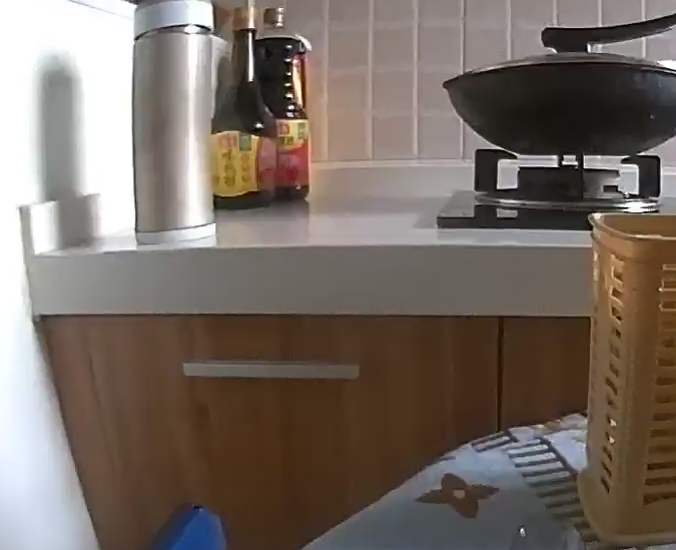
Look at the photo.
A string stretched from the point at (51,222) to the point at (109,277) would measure 9.6 centimeters.
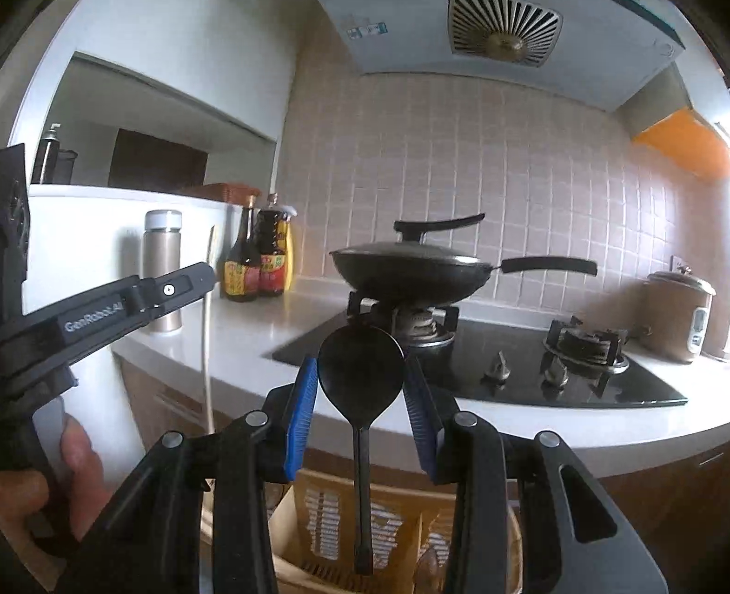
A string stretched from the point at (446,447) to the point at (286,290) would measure 84.6 centimeters.
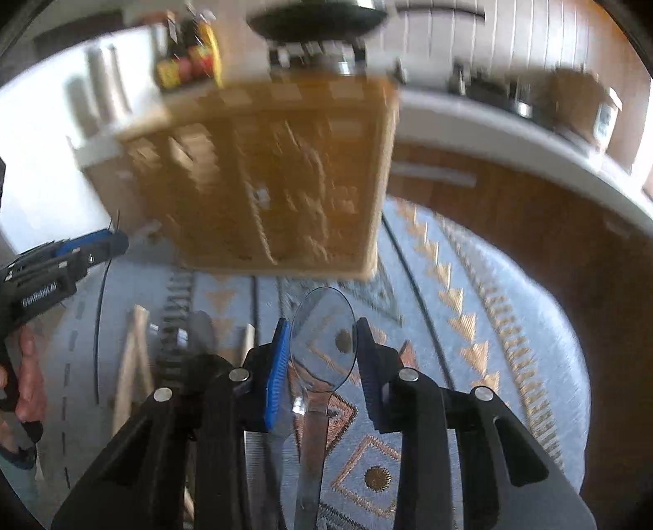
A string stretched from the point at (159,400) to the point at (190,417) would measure 1.2 centimeters.
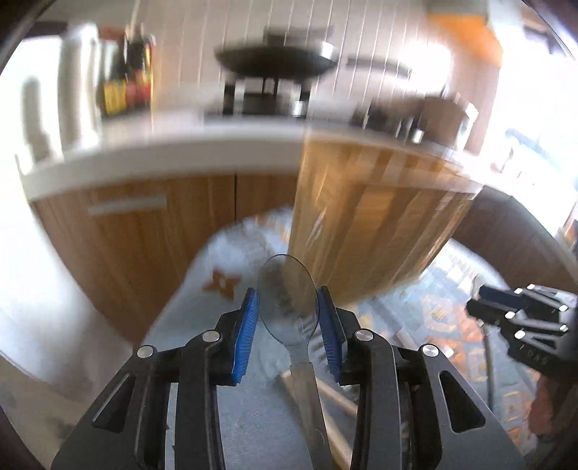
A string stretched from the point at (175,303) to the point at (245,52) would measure 46.4 centimeters.
